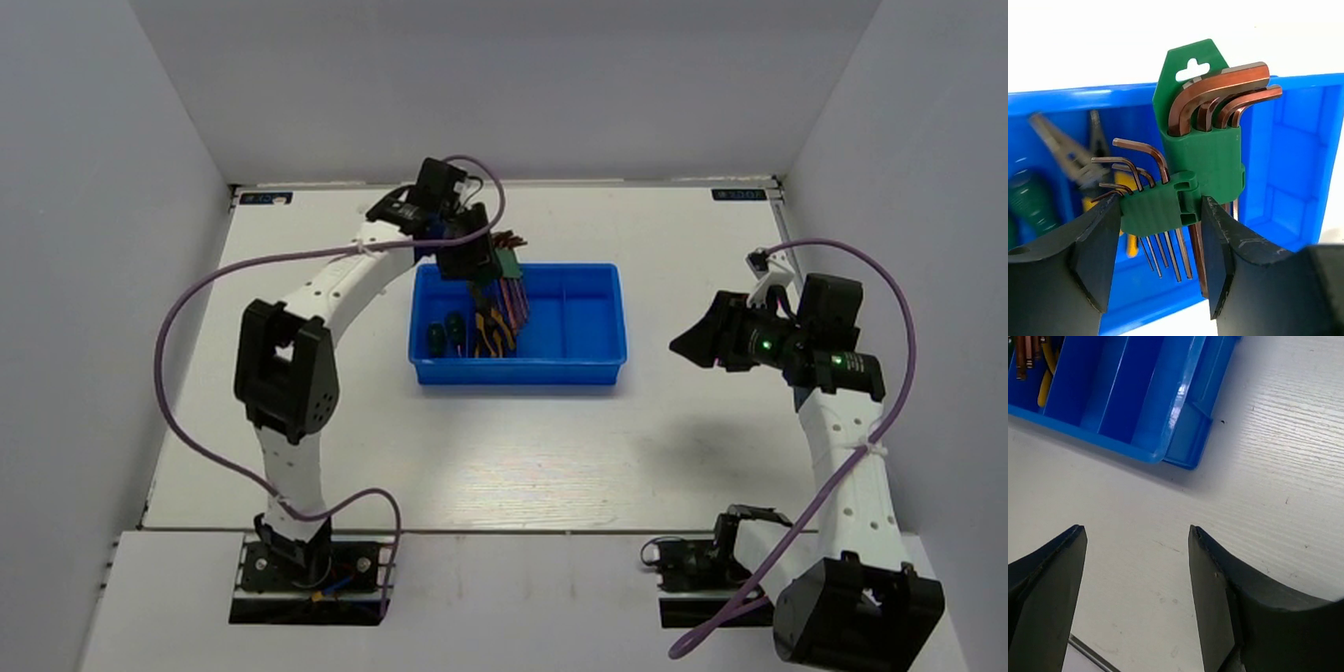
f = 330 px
**Question:** How close are the fingertips to the divider at pixel column 1062, row 358, distance-wise?
**Answer:** 29 cm

